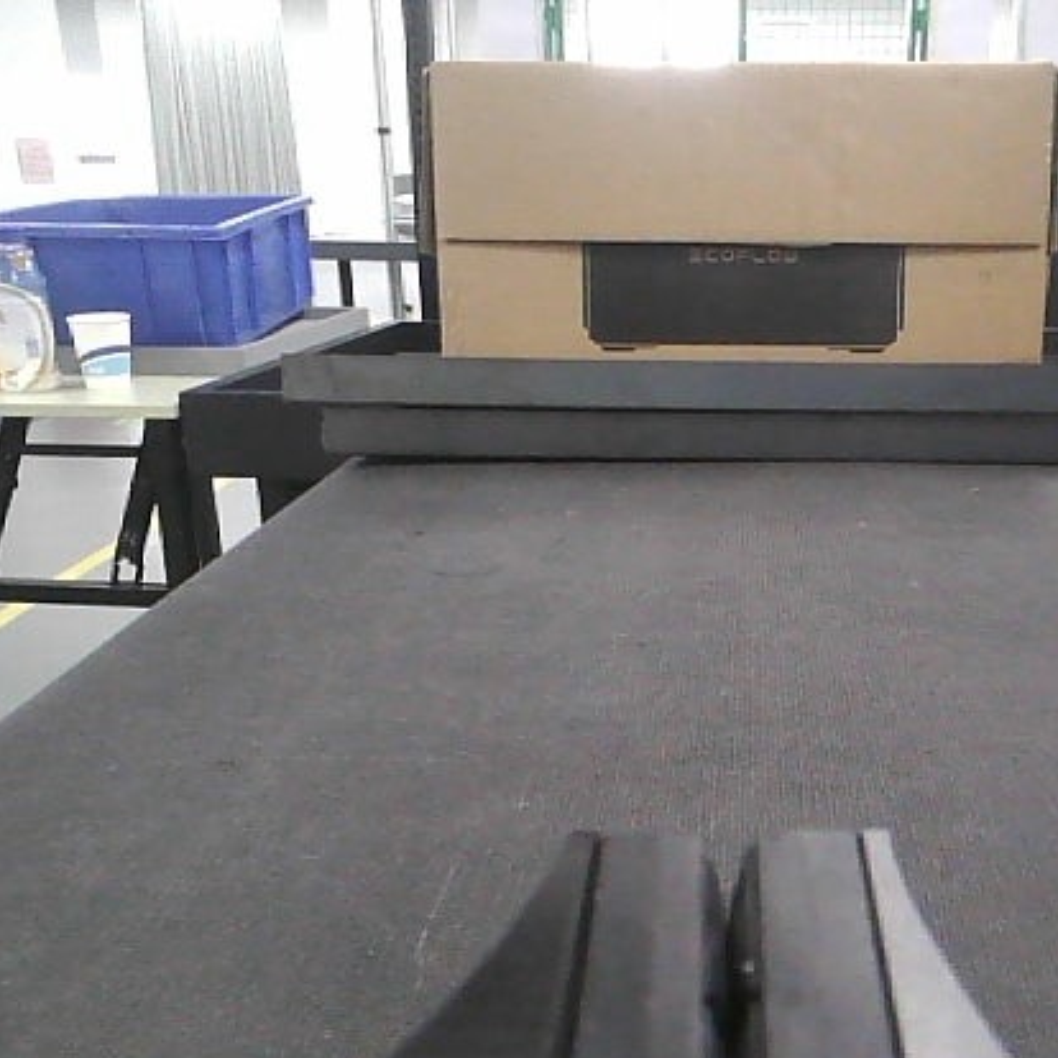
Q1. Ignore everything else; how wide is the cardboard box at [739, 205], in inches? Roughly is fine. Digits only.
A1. 9

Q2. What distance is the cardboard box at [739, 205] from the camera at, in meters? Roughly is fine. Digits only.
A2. 0.96

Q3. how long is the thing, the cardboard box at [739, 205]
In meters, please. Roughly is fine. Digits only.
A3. 0.47

